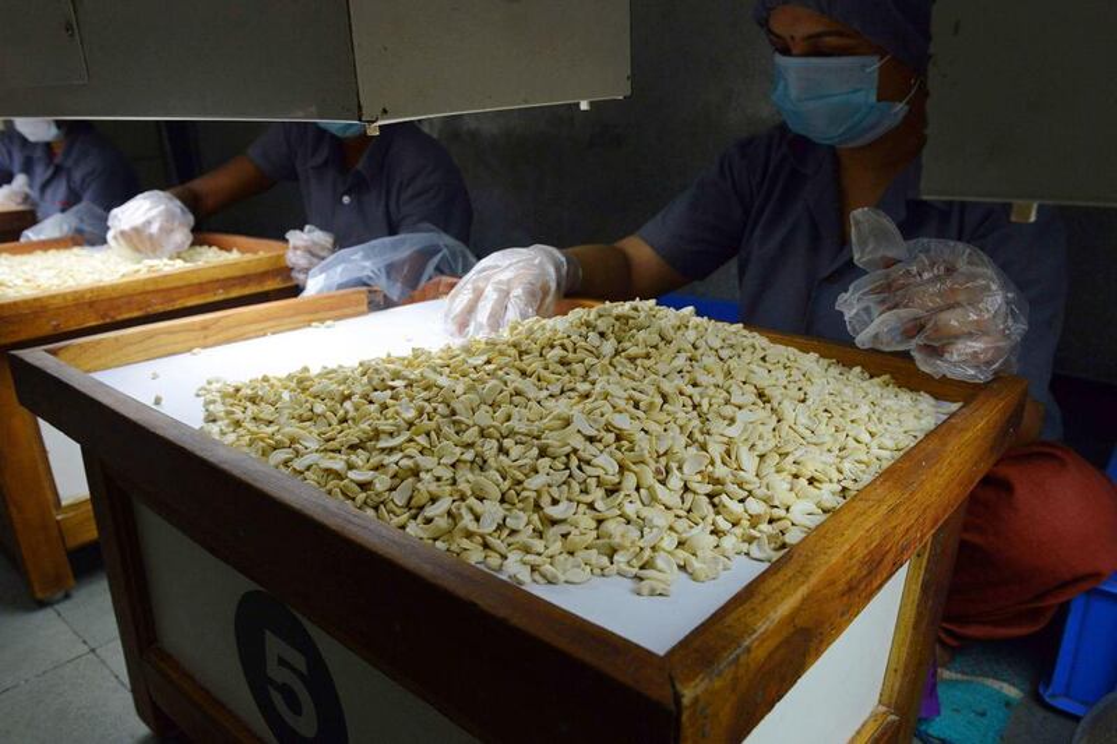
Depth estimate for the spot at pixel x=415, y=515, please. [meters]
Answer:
The spot at pixel x=415, y=515 sits about 0.70 m away.
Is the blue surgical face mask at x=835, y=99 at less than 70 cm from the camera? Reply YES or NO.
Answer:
NO.
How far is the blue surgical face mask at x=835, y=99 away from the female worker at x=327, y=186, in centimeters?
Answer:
~108 cm
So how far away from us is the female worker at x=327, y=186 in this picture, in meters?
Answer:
I'd say 1.85 m.
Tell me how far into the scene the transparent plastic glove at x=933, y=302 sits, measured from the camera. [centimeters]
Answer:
90 cm from the camera.
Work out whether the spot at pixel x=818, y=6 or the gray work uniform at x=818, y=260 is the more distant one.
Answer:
The gray work uniform at x=818, y=260 sits farther back.
